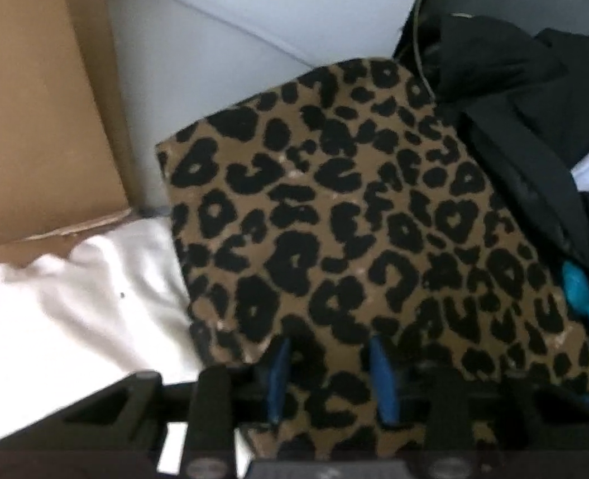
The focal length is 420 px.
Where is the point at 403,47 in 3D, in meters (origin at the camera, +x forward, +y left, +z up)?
(0.331, -0.092, 0.169)

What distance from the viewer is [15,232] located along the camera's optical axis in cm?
25.4

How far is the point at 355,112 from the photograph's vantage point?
256mm

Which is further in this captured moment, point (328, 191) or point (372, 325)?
point (328, 191)

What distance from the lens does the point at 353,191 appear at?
22.6 centimetres

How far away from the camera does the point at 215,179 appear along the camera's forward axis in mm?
224

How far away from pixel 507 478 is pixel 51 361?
0.859 feet

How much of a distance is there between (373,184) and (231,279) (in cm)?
9.5

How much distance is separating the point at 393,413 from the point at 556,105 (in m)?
0.336

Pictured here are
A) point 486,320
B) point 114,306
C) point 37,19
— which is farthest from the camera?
point 114,306

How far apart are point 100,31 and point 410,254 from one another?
0.648 ft

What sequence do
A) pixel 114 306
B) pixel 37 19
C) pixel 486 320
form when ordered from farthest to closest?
pixel 114 306 → pixel 486 320 → pixel 37 19

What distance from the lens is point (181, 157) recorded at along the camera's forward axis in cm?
22.9

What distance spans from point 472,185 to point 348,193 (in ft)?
0.275

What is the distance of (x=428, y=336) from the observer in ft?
0.598

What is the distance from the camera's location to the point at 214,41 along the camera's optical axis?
24.5cm

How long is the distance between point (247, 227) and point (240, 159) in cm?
4.6

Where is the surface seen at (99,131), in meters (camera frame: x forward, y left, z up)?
(0.226, 0.117, 0.065)

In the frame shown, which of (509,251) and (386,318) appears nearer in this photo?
(386,318)

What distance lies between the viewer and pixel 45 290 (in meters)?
0.247

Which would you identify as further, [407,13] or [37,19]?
[407,13]

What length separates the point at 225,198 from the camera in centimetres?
21.9

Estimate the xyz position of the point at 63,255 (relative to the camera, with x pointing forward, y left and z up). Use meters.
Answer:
(0.265, 0.164, -0.009)
